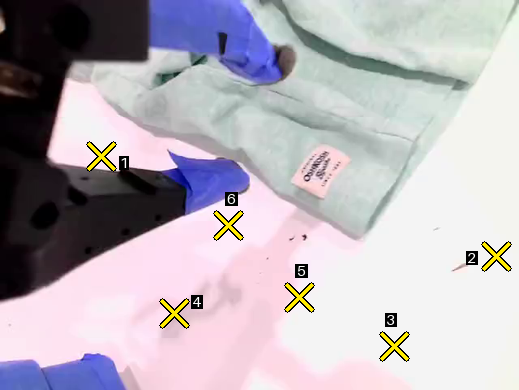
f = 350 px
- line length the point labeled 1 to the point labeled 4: 5.1 in
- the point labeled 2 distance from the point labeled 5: 3.4 in
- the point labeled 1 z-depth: 9.6 in
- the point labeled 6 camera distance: 7.6 in
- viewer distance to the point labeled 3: 5.9 in
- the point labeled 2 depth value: 5.6 in
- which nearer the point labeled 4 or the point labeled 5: the point labeled 5
